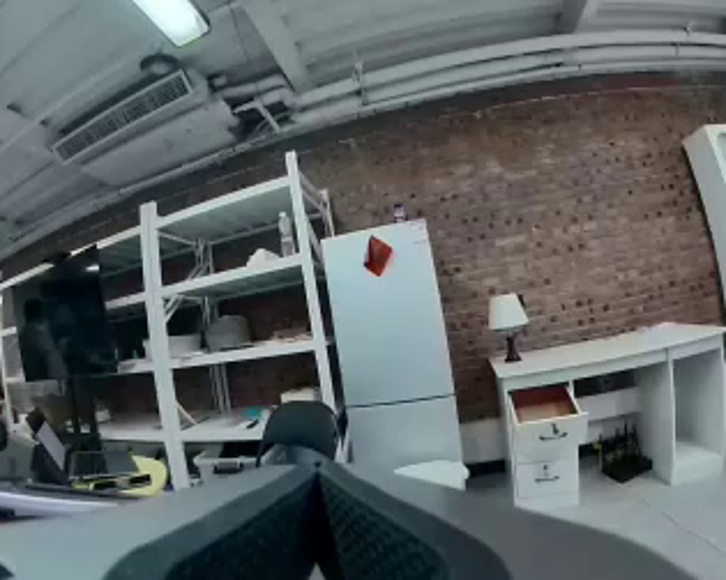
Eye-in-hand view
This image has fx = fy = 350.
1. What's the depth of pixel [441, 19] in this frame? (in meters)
1.992 meters
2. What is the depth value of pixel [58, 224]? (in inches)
111.8 inches
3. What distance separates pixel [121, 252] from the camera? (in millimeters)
2157 millimeters
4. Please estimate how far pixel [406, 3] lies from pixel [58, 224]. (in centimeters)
380.5 centimeters
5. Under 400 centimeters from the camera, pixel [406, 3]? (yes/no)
yes
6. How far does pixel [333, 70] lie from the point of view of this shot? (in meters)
2.268 meters
